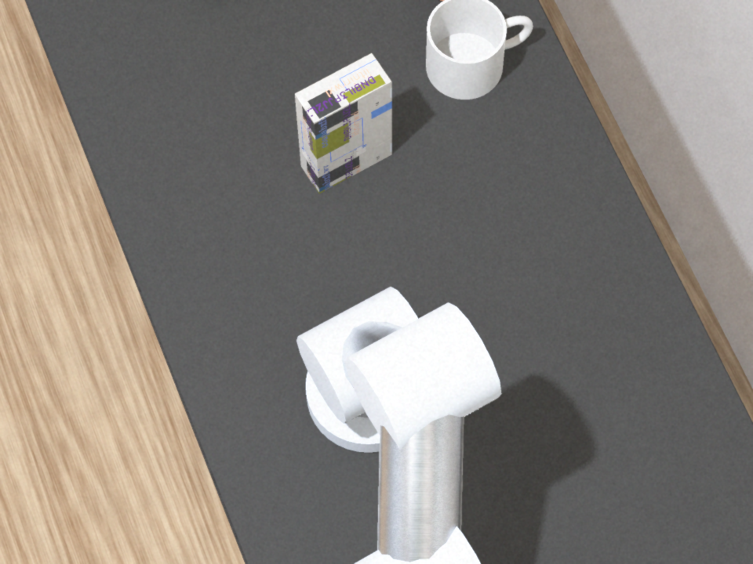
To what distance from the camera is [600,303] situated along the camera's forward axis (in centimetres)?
229.8

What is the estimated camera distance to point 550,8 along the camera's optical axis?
11.205 feet

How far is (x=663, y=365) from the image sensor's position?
226.8 centimetres

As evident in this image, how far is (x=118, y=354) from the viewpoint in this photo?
3174 mm

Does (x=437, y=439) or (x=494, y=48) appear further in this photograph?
(x=494, y=48)

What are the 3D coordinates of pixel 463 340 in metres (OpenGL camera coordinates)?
(0.079, -0.054, -1.913)

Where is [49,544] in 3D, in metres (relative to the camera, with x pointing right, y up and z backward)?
(-0.478, -0.384, -3.055)

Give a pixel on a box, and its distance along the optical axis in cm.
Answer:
(344,123), 223.9 cm

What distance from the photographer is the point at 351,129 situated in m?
2.261

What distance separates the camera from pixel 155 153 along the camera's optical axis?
2.376 meters

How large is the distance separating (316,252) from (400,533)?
0.488 metres

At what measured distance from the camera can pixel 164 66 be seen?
2.422m

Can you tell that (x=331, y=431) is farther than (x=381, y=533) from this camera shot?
Yes

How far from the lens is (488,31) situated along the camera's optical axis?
7.906 feet

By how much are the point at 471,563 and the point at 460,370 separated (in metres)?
0.179

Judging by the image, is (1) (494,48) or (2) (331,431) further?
(1) (494,48)

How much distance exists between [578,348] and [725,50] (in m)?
0.640

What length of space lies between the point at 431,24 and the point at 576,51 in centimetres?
106.2
